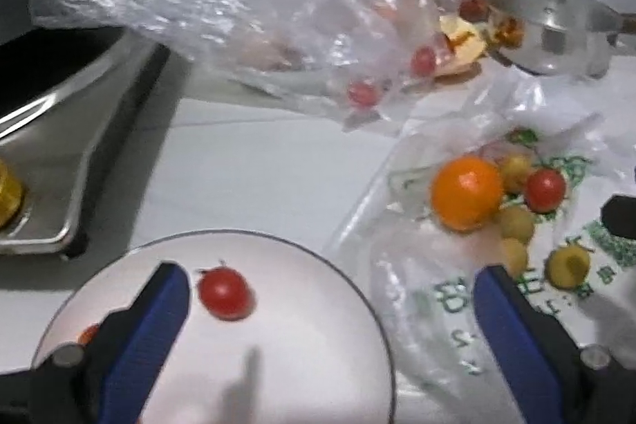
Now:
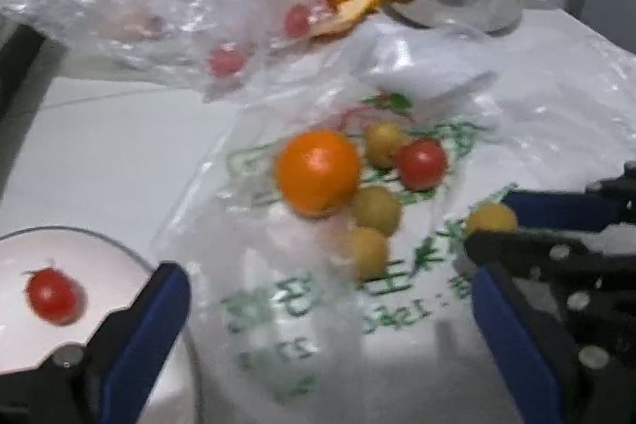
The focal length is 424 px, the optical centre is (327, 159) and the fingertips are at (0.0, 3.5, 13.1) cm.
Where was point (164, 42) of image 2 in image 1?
[303, 73]
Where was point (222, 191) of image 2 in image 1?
[391, 205]
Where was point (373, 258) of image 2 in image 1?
[518, 264]
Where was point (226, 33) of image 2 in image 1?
[366, 69]
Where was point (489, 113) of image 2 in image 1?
[597, 148]
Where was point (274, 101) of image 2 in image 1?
[428, 131]
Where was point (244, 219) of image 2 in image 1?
[409, 230]
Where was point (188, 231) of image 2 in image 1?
[359, 238]
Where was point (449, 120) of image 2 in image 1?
[563, 154]
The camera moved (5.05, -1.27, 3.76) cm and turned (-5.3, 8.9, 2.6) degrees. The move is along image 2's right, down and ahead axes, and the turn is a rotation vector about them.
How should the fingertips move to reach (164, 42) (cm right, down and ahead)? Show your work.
Same point in image 1: (303, 73)
Lens distortion: too large to triangulate
Depth by eye: about 31.1 cm
Right of the camera: about -13.0 cm
Down from the camera: about -9.3 cm
From the fingertips = (right, down, depth) - fingertips = (-13.0, -9.3, 31.1) - (0.0, 3.5, 13.1) = (-13.0, -12.8, 18.0) cm
Between the fingers? no
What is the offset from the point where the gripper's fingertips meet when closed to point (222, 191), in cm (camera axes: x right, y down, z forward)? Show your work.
Same point in image 1: (391, 205)
Lens distortion: small
Corrected for the turn = (391, 205) rotated by (5.3, -8.9, -2.6) degrees = (326, 164)
Shift in x = 326 - 222 = 104 px
Pixels from centre = 326 - 327 = -1 px
Depth = (focal length * move right - pixels from centre * move ahead) / shift = (424 * 5.05 - (-1) * 3.76) / 104 = (2141.2 - (-3.76)) / 104 = 2144.96 / 104 = 20.6 cm
Right of the camera = (x - centre x) * depth / focal length = (222 - 327) * 20.6 / 424 = -5.1 cm
Down from the camera = (y - centre y) * depth / focal length = (191 - 159) * 20.6 / 424 = 1.6 cm
From the fingertips = (right, down, depth) - fingertips = (-5.1, 1.6, 20.6) - (0.0, 3.5, 13.1) = (-5.1, -1.9, 7.5) cm
Between the fingers? no
